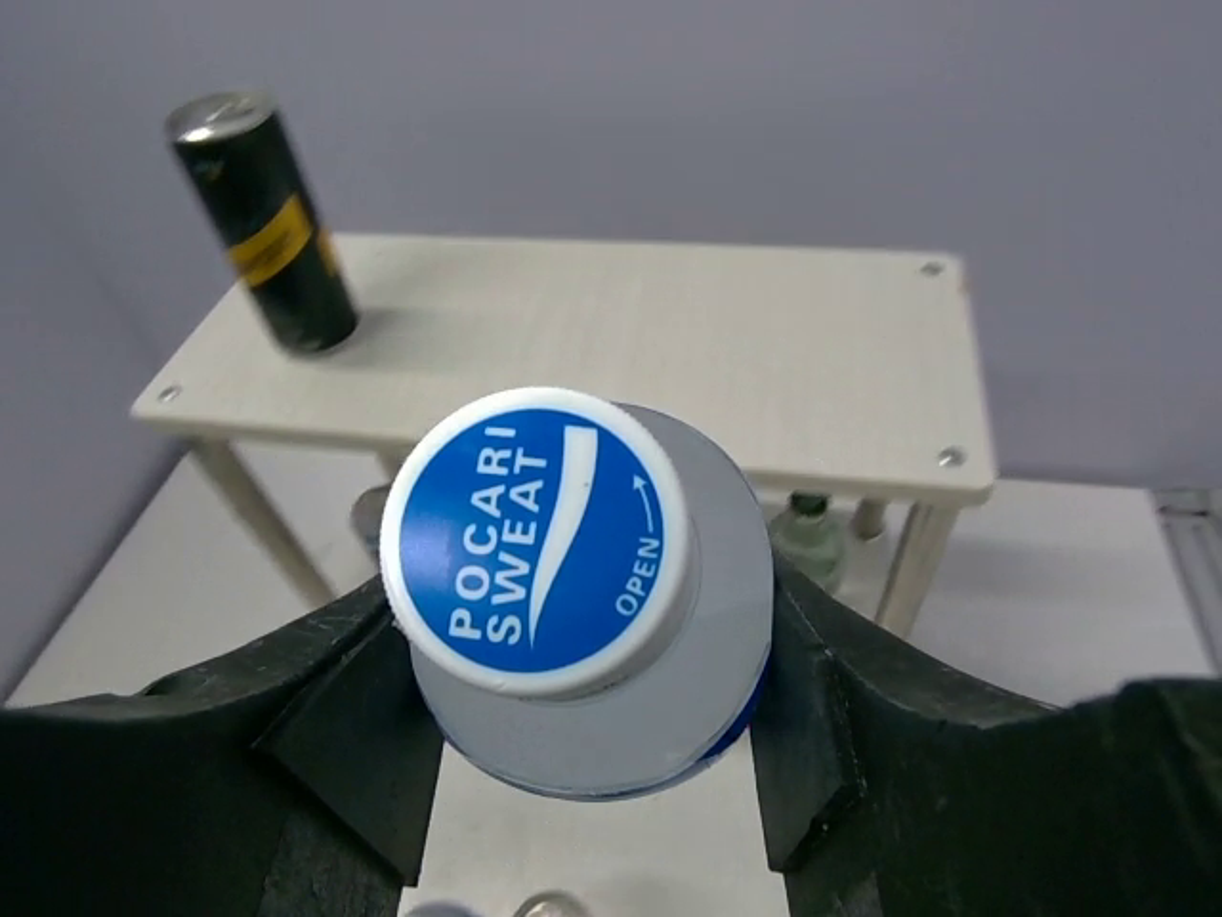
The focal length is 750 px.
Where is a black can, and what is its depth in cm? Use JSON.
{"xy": [226, 134], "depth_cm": 36.5}
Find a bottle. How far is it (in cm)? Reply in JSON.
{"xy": [575, 549], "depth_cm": 6.6}
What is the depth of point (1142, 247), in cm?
58.3
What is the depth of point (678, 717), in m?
0.10
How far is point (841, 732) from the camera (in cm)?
7.2
